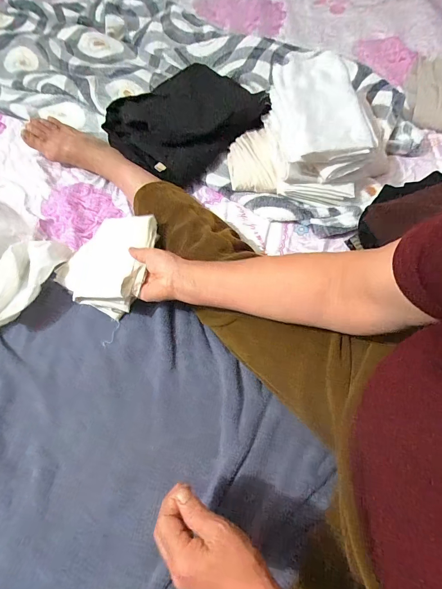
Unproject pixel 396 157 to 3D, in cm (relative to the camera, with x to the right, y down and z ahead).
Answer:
(36.8, -28.7, 66.5)

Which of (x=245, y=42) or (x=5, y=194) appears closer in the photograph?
(x=5, y=194)

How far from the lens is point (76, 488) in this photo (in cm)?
43.2

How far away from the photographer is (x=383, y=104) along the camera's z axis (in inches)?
26.38

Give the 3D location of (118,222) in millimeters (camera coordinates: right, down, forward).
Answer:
(-177, -124, 550)

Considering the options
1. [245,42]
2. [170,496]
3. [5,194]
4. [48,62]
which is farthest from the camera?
[48,62]

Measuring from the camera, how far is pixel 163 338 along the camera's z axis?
1.734 feet

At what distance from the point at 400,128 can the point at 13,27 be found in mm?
1035

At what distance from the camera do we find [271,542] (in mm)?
404

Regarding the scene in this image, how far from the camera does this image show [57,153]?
2.132ft

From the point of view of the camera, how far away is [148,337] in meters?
0.528

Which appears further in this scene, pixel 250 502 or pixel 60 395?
pixel 60 395

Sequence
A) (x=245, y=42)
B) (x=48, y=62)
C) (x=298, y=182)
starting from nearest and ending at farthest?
1. (x=298, y=182)
2. (x=245, y=42)
3. (x=48, y=62)

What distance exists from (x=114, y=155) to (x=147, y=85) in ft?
0.820

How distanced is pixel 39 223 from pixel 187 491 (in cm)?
56.2

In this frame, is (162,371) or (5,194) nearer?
(162,371)

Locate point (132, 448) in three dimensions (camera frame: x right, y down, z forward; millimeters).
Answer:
(-126, 221, 453)

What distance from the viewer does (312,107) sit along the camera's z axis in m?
0.545

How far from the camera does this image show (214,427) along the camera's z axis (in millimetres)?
464

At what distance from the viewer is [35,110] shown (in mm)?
714

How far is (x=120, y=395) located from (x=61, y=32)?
94.4cm

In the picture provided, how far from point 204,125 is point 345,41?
0.598 meters

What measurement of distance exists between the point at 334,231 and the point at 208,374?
348 mm
